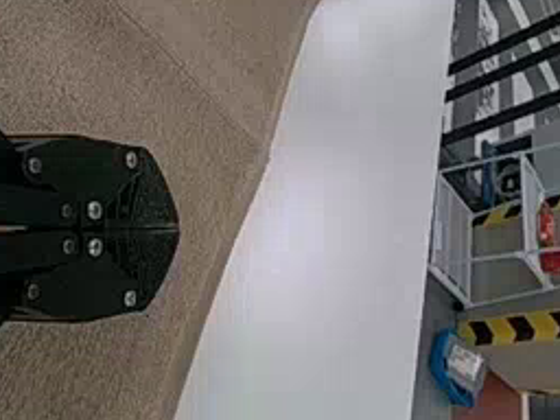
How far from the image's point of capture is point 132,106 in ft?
0.83

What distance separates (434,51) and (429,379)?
1.66 metres

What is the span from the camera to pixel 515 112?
2.05 meters

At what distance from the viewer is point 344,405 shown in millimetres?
313

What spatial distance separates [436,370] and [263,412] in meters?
1.86

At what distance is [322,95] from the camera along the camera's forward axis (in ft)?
1.30

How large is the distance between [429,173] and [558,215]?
2023 mm

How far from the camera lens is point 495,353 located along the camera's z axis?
2.17 metres

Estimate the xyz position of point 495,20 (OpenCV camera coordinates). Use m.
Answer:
(2.050, -1.805, 4.342)

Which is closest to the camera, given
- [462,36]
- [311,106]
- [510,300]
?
[311,106]

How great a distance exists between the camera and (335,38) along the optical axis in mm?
433

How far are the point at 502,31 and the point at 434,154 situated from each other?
4.65 m

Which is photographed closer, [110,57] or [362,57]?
[110,57]

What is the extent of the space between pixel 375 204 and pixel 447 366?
5.757ft

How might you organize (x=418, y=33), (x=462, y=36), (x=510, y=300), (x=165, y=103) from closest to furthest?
(x=165, y=103), (x=418, y=33), (x=510, y=300), (x=462, y=36)

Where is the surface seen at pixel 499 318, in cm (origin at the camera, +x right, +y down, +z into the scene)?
(100.7, 49.6, 205.4)

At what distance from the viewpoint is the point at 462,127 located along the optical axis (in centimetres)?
223.1

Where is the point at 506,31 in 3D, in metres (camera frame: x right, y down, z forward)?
(2.269, -1.792, 4.559)

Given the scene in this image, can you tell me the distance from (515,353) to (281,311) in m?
2.24

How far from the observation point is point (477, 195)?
264.4 cm

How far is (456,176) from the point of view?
2.57 m

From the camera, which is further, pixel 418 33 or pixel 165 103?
pixel 418 33

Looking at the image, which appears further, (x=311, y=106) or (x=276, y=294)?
(x=311, y=106)
